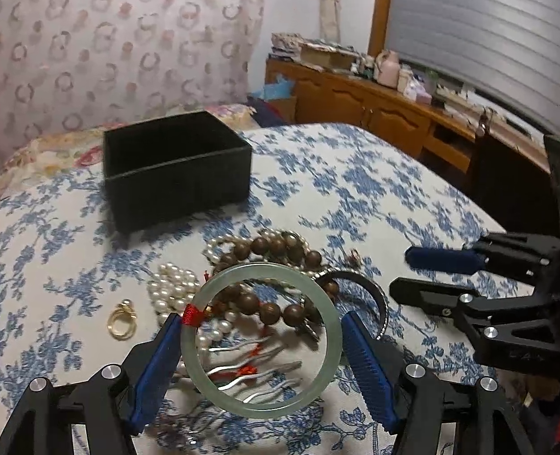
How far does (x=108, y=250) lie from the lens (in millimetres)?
194

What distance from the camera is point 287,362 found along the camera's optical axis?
148mm

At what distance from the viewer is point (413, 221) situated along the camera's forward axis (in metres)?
0.277

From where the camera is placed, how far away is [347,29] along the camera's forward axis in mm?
1718

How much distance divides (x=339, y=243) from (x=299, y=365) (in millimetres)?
117

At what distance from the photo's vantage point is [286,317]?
157mm

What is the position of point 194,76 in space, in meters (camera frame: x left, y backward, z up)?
(0.638, -1.806, 1.175)

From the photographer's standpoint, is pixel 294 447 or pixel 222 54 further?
pixel 222 54

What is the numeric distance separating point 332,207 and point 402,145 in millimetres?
1256

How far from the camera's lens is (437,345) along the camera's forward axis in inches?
6.45

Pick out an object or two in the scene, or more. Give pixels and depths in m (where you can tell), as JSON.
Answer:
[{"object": "pale green jade bangle", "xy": [219, 393]}, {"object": "pearl bracelet", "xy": [171, 286]}, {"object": "open black box", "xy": [174, 165], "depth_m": 0.200}, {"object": "wooden cabinet", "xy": [376, 104], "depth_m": 1.359}, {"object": "dark bangle", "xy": [376, 299]}, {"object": "gold ring", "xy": [121, 323]}]

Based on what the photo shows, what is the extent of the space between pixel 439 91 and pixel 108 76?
2.200 m

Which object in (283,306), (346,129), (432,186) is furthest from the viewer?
(346,129)

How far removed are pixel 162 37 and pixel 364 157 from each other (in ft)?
6.338

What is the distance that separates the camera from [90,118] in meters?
1.536

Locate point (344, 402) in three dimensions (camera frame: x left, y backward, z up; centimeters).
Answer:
(-3.9, -13.1, -9.9)

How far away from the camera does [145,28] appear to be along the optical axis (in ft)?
4.510

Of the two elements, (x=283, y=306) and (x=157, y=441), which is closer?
(x=157, y=441)
